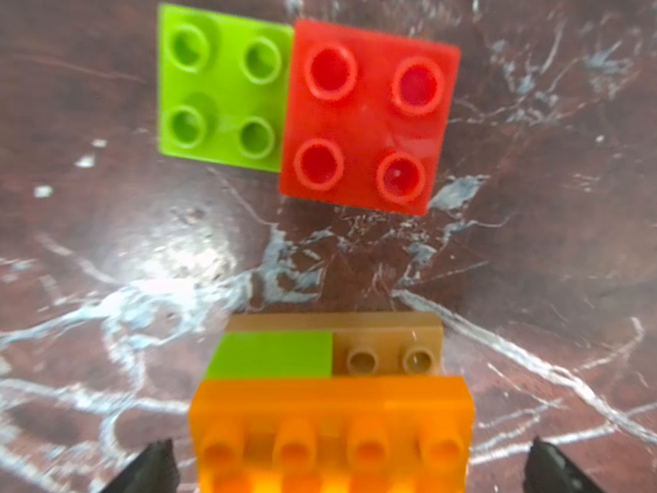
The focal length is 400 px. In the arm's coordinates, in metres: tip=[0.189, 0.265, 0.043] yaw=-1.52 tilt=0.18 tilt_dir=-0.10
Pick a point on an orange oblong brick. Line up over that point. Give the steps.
Orange oblong brick: at (330, 409)
Going straight down, the gripper lands at: (350, 462)
Gap right in the image ≈ -0.004 m
Gap up in the image ≈ 0.015 m
Image right, in the arm's axes = (cos(yaw), sin(yaw)) = (cos(-1.52), sin(-1.52)) = (0.051, -0.999)
Image up, in the arm's axes = (-sin(yaw), cos(yaw)) = (0.999, 0.051)
Move = gap right × image right + gap up × image up = -0.004 × (0.051, -0.999) + 0.015 × (0.999, 0.051) = (0.015, 0.005) m
New position = tip + move = (0.189, 0.265) + (0.015, 0.005) = (0.204, 0.270) m
Length of the move = √(0.015² + 0.005²) = 0.016 m
Lined up before moving (within 0.02 m)? 0.016 < 0.02, so yes
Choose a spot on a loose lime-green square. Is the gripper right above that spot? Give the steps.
Loose lime-green square: at (217, 85)
Going straight down, the gripper lands at: (350, 462)
Gap right in the image ≈ -0.031 m
Gap up in the image ≈ 0.080 m
Image right, in the arm's axes = (cos(yaw), sin(yaw)) = (cos(-1.52), sin(-1.52)) = (0.051, -0.999)
Image up, in the arm's axes = (-sin(yaw), cos(yaw)) = (0.999, 0.051)
Move = gap right × image right + gap up × image up = -0.031 × (0.051, -0.999) + 0.080 × (0.999, 0.051) = (0.078, 0.035) m
New position = tip + move = (0.189, 0.265) + (0.078, 0.035) = (0.267, 0.300) m
Length of the move = √(0.078² + 0.035²) = 0.085 m
Lined up (within 0.02 m)? 0.085 ≥ 0.02, so no
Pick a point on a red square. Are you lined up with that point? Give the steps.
Red square: at (372, 115)
Going straight down, the gripper lands at: (350, 462)
Gap right in the image ≈ 0.004 m
Gap up in the image ≈ 0.074 m
Image right, in the arm's axes = (cos(yaw), sin(yaw)) = (cos(-1.52), sin(-1.52)) = (0.051, -0.999)
Image up, in the arm's axes = (-sin(yaw), cos(yaw)) = (0.999, 0.051)
Move = gap right × image right + gap up × image up = 0.004 × (0.051, -0.999) + 0.074 × (0.999, 0.051) = (0.074, 0.000) m
New position = tip + move = (0.189, 0.265) + (0.074, 0.000) = (0.263, 0.265) m
Length of the move = √(0.074² + 0.000²) = 0.074 m
Lined up (within 0.02 m)? 0.074 ≥ 0.02, so no
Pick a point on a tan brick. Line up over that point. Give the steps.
Tan brick: at (390, 358)
Going straight down, the gripper lands at: (350, 462)
Gap right in the image ≈ 0.012 m
Gap up in the image ≈ 0.011 m
Image right, in the arm's axes = (cos(yaw), sin(yaw)) = (cos(-1.52), sin(-1.52)) = (0.051, -0.999)
Image up, in the arm's axes = (-sin(yaw), cos(yaw)) = (0.999, 0.051)
Move = gap right × image right + gap up × image up = 0.012 × (0.051, -0.999) + 0.011 × (0.999, 0.051) = (0.012, -0.011) m
New position = tip + move = (0.189, 0.265) + (0.012, -0.011) = (0.201, 0.254) m
Length of the move = √(0.012² + (-0.011)²) = 0.016 m
Lined up before moving (within 0.02 m)? 0.016 < 0.02, so yes
